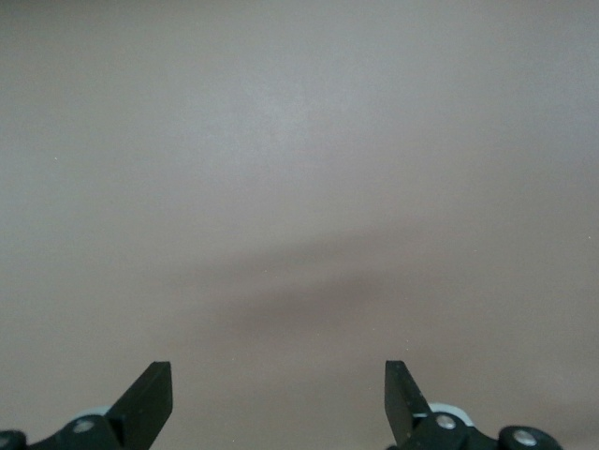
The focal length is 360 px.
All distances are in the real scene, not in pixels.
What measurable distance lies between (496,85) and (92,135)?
602 mm

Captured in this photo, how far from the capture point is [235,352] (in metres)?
0.59

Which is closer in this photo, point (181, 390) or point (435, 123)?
point (435, 123)

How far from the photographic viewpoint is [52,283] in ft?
1.85

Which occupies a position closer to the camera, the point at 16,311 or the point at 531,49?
the point at 531,49

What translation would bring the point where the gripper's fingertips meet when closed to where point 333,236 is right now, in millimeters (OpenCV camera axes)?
(59, -50, 403)

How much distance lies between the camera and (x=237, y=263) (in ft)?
1.87

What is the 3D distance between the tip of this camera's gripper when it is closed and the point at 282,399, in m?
0.50

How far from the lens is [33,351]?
580 mm

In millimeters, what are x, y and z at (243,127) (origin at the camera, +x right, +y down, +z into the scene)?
(-86, -149, 533)

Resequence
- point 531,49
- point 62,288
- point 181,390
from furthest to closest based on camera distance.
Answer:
point 181,390
point 62,288
point 531,49

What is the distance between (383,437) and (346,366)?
153 mm

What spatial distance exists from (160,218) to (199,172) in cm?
9.3

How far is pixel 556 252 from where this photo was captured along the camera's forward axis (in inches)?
23.04

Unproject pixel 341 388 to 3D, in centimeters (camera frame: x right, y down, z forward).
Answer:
(6.6, 27.0, 61.3)

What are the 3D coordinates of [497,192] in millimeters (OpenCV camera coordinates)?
(305, -57, 565)

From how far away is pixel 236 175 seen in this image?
545 millimetres

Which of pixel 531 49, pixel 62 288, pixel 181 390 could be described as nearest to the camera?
pixel 531 49

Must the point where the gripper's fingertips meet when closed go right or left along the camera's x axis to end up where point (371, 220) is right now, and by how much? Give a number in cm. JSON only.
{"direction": "right", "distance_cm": 11.7}

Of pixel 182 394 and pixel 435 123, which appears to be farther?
pixel 182 394

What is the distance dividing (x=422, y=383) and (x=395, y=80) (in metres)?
0.49

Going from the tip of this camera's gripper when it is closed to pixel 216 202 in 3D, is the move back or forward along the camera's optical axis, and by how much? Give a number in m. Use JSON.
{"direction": "forward", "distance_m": 0.387}

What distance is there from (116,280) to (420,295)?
48.6 cm

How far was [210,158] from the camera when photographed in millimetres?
539

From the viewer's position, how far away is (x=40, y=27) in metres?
0.50

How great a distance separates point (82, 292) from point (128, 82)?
0.33m

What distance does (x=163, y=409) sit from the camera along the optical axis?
14.2 centimetres
